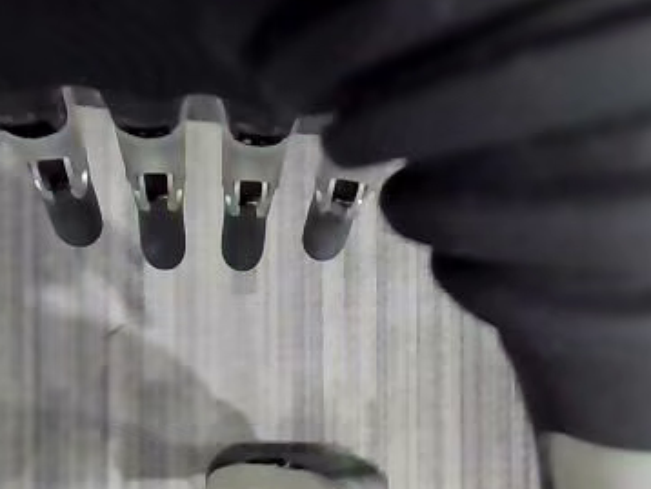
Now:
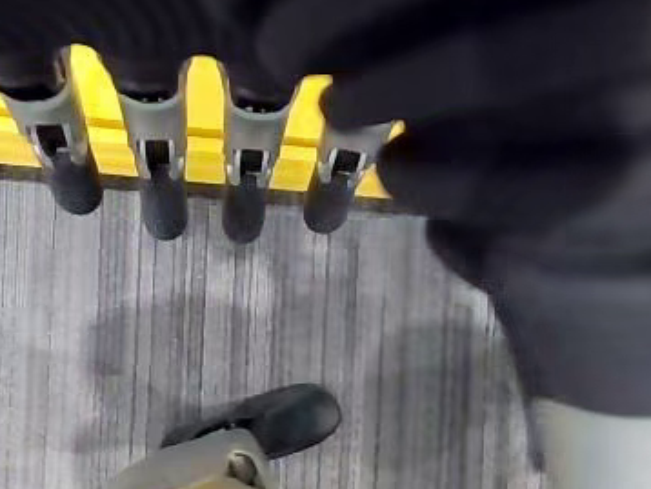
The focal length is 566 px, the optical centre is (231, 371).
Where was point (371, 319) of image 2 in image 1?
hidden
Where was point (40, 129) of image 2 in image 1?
on the gripper
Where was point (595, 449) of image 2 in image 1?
on the gripper
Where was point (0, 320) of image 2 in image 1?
hidden
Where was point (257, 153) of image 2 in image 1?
on the gripper
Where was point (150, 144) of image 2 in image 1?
on the gripper
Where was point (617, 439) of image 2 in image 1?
on the gripper
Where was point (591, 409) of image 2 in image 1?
on the gripper
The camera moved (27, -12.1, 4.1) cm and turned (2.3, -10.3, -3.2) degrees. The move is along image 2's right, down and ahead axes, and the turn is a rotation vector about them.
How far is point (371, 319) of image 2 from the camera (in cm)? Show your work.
Same point in image 1: hidden, so can't triangulate
Depth by eye ≈ 59.6 cm
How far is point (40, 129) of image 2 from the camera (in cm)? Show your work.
Same point in image 1: it moves with the camera, so can't triangulate
Depth by eye ≈ 12.9 cm
